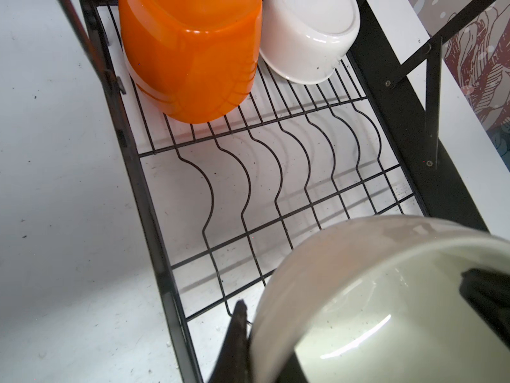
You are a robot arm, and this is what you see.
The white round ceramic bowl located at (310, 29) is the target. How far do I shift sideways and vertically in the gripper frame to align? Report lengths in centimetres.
5.4 centimetres right, 11.9 centimetres up
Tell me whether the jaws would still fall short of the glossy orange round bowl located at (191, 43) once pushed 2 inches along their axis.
yes
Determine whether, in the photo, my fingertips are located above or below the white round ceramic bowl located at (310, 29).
below
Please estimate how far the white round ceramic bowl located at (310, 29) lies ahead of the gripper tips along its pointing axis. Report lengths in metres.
0.174 metres
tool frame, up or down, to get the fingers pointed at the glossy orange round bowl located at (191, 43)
up
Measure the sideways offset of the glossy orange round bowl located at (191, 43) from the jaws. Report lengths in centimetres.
3.8 centimetres left
